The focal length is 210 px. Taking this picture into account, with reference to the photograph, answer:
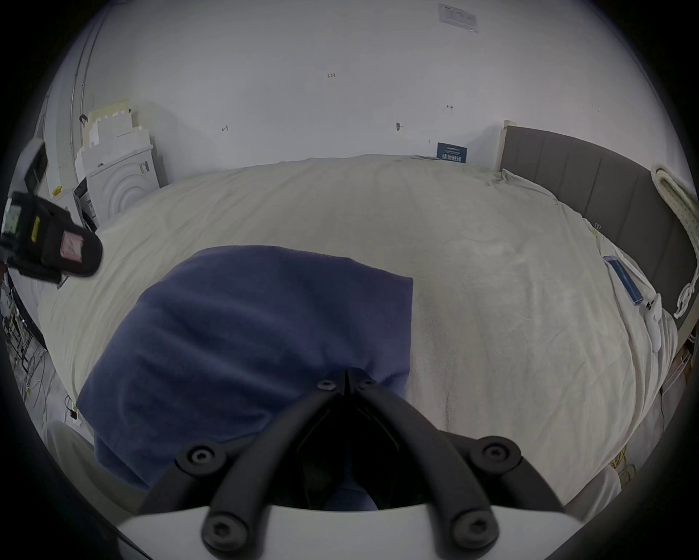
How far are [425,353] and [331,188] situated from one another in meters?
0.385

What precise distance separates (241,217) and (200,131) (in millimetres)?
1229

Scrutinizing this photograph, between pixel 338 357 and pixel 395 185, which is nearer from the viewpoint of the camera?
pixel 338 357

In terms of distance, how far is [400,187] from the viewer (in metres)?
0.425

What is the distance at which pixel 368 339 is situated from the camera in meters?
0.130

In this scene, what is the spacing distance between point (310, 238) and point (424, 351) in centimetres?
19.2

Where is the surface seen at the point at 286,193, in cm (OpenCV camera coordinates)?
(-13.6, -18.7, 40.5)

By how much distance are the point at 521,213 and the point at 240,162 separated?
1350mm

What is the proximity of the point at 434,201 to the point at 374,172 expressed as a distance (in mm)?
254

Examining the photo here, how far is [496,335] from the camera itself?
0.147 meters

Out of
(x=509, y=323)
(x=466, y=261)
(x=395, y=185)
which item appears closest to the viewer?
(x=509, y=323)

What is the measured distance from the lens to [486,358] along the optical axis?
0.132 metres

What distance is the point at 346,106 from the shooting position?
2.629 feet

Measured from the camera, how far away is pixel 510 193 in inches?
18.85

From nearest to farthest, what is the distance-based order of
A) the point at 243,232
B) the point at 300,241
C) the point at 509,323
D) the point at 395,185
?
the point at 509,323
the point at 300,241
the point at 243,232
the point at 395,185

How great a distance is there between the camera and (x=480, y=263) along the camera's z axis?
0.222m

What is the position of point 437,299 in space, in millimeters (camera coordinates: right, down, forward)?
(81, 18, 181)

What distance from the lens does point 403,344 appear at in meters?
0.136

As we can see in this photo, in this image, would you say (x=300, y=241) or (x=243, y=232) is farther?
(x=243, y=232)

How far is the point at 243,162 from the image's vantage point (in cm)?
99.4

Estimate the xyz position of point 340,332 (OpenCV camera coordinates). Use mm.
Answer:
(-6, 33, 130)

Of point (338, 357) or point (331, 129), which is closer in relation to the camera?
point (338, 357)

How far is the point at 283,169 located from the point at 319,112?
0.485 m
